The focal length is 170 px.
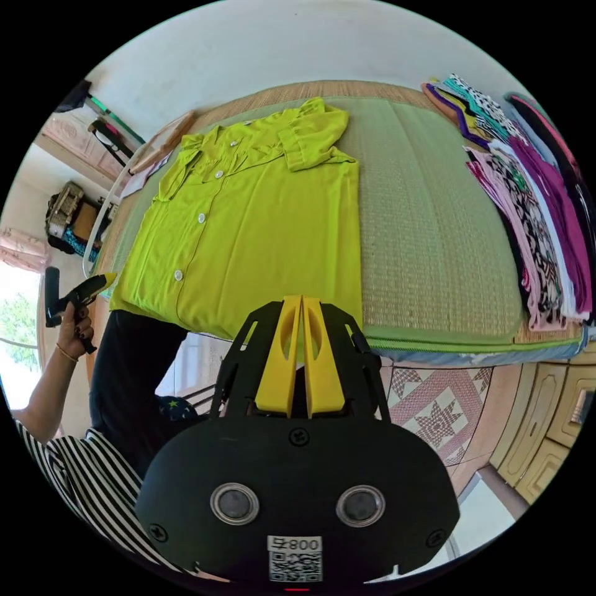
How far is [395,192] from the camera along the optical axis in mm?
234

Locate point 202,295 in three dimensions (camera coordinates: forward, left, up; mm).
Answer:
(273, 166, 15)

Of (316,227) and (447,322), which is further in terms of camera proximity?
(316,227)

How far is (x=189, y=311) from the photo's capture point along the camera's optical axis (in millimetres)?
274

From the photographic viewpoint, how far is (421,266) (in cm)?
20.8

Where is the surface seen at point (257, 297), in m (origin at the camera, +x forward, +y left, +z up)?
(0.249, 0.060, 0.011)

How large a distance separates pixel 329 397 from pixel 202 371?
121.7 cm

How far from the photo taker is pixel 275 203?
0.912 ft

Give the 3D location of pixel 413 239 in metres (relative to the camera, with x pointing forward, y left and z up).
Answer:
(0.217, -0.172, 0.097)

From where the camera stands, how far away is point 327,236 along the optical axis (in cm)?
24.3

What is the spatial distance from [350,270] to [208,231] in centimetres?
28.3

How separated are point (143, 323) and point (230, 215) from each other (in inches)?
14.28

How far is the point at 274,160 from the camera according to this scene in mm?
305

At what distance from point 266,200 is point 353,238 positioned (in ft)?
0.580

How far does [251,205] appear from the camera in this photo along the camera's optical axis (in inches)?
11.41

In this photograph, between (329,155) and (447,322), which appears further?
(329,155)

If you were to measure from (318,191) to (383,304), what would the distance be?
0.707ft

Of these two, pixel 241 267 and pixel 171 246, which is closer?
pixel 241 267

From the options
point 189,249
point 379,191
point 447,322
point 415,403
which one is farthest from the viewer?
point 415,403

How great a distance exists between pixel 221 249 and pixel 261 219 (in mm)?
87

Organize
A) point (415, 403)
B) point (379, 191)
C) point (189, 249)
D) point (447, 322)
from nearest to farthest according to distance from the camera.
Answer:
1. point (447, 322)
2. point (379, 191)
3. point (189, 249)
4. point (415, 403)

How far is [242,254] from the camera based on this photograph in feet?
0.889

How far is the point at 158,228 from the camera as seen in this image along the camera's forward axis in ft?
1.200
